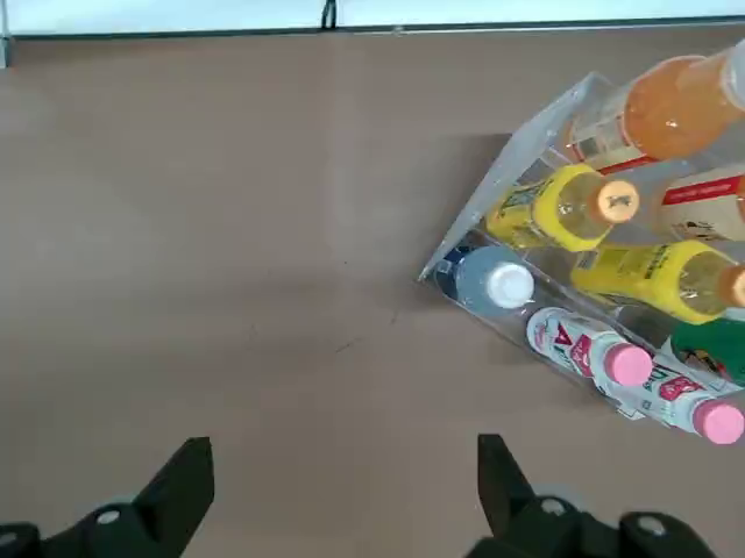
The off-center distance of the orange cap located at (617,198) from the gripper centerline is 170 mm to the right.
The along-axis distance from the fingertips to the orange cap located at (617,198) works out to 155 mm.
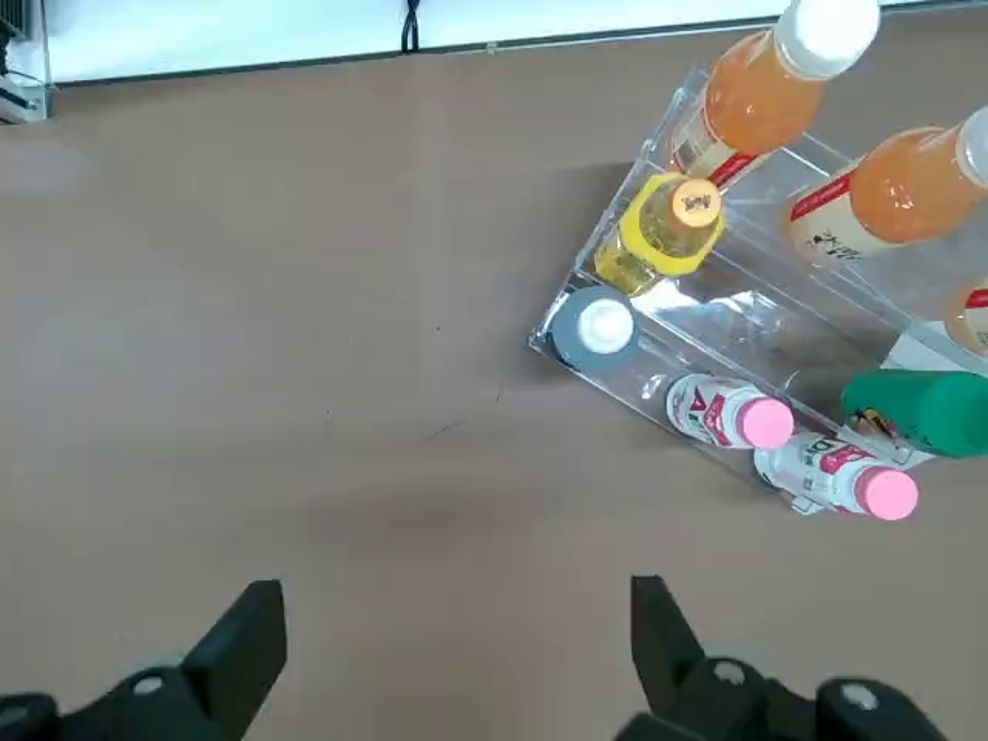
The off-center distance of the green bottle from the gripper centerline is 328 mm to the right.
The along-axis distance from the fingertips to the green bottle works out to 279 mm.
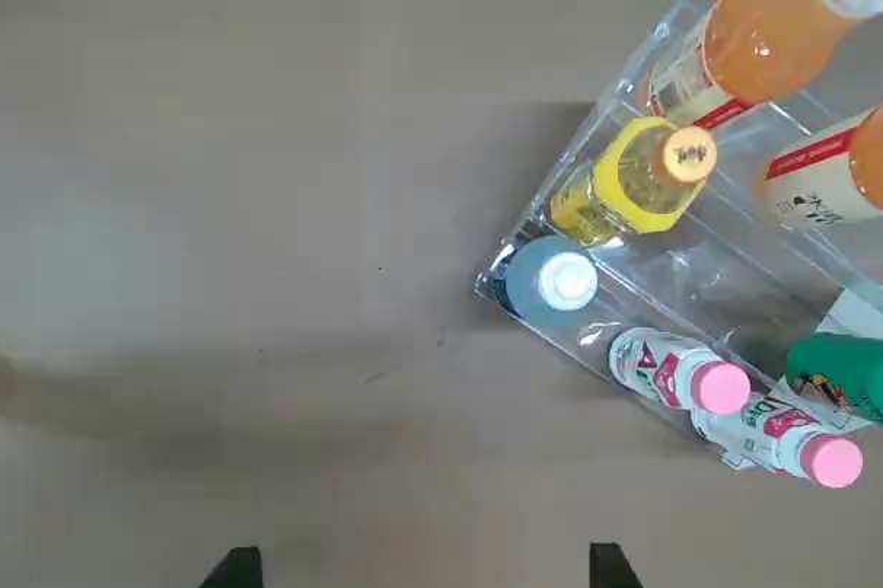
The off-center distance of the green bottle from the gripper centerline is 311 mm to the right.
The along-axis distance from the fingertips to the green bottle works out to 261 mm.
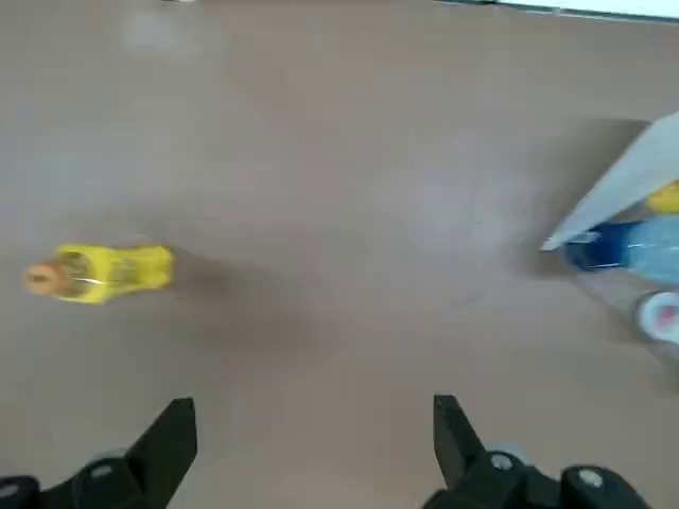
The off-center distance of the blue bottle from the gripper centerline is 314 mm to the right.
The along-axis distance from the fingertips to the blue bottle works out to 265 mm.
